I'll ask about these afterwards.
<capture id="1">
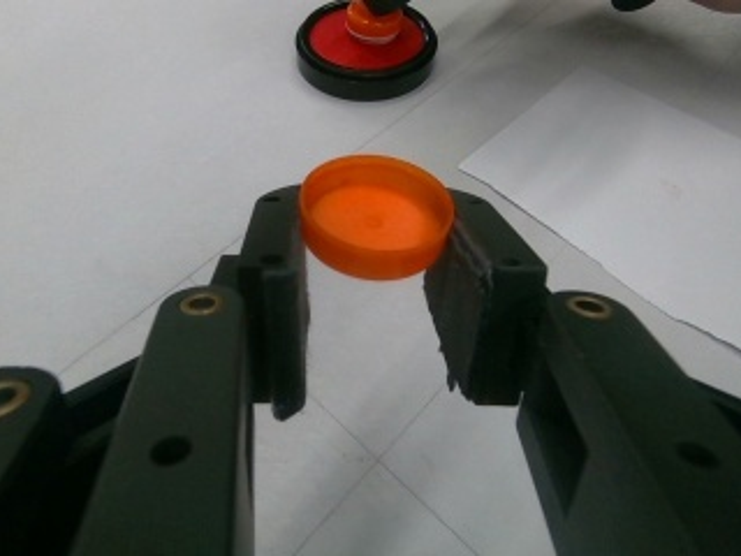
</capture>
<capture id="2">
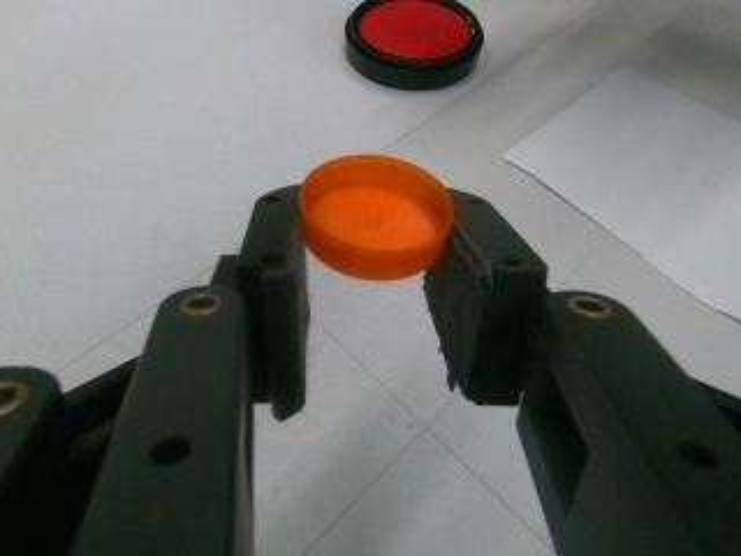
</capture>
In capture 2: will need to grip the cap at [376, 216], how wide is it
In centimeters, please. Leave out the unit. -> 3.2
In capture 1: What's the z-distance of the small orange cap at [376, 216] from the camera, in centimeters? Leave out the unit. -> 10.5
